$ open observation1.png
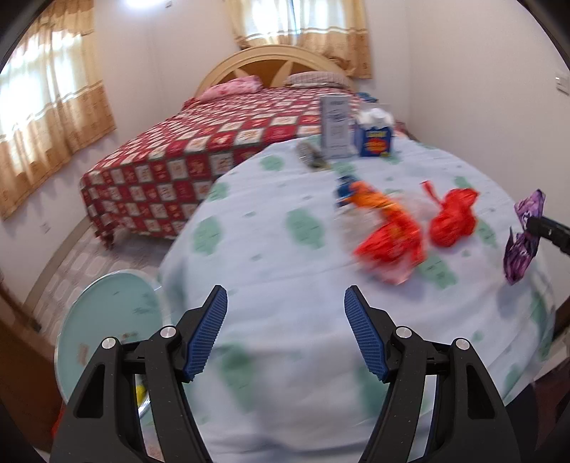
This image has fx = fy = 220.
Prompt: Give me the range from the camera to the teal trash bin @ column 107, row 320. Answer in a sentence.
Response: The estimated depth of the teal trash bin @ column 107, row 320 from the camera is 25.1 centimeters.

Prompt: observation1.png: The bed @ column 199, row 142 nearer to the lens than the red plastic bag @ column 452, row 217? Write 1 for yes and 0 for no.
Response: 0

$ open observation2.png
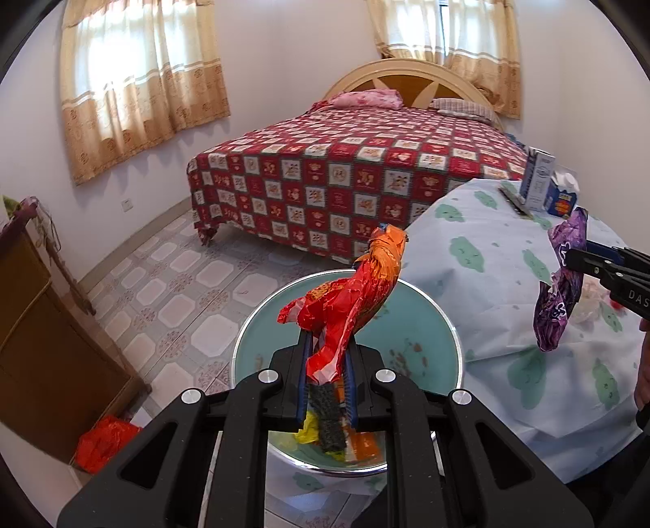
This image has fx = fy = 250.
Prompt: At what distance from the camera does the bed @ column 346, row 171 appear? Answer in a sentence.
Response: Looking through the camera, the bed @ column 346, row 171 is about 76.7 centimeters away.

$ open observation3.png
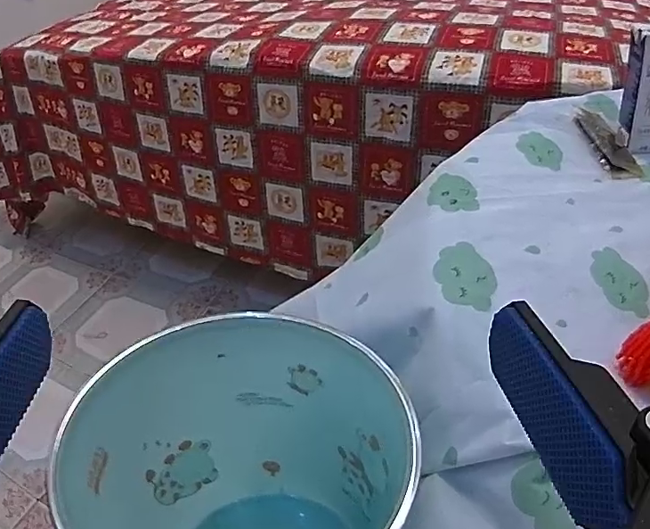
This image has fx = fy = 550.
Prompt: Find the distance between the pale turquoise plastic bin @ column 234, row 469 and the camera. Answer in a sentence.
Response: From where the picture was taken, the pale turquoise plastic bin @ column 234, row 469 is about 47.5 centimeters away.

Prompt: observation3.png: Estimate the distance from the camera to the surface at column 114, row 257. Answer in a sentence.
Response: Seen from the camera, the surface at column 114, row 257 lies at a depth of 141.3 centimeters.

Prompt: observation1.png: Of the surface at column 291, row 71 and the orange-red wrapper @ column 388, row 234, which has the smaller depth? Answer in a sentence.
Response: Comparing the surface at column 291, row 71 with the orange-red wrapper @ column 388, row 234, the nearer to the camera is the orange-red wrapper @ column 388, row 234.

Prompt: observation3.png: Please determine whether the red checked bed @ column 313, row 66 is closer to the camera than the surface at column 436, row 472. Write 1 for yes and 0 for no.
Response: 0

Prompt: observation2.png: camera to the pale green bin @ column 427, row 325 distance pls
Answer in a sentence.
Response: The pale green bin @ column 427, row 325 is at a depth of 25.8 centimeters.

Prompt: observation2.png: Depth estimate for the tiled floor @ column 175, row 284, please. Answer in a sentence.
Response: Judging by eye, the tiled floor @ column 175, row 284 is 121.2 centimeters from the camera.

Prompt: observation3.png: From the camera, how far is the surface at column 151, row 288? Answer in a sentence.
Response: The camera is separated from the surface at column 151, row 288 by 131.2 centimeters.

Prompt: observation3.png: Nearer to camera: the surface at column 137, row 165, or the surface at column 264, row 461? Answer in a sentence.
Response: Comparing the surface at column 137, row 165 with the surface at column 264, row 461, the nearer to the camera is the surface at column 264, row 461.

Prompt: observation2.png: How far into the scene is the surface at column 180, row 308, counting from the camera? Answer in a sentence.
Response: Looking through the camera, the surface at column 180, row 308 is about 107.8 centimeters away.

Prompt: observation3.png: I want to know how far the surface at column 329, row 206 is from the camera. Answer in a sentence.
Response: The depth of the surface at column 329, row 206 is 97.0 centimeters.

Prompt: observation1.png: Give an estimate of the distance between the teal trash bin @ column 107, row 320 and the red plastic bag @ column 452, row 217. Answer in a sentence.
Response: The distance from the teal trash bin @ column 107, row 320 to the red plastic bag @ column 452, row 217 is 51.8 centimeters.

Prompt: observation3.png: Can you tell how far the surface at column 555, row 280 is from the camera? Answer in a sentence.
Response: The surface at column 555, row 280 appears at a camera distance of 37.5 centimeters.

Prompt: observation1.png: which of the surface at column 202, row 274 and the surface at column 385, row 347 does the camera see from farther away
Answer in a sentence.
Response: Between the surface at column 202, row 274 and the surface at column 385, row 347, the one lying at greater depth is the surface at column 202, row 274.

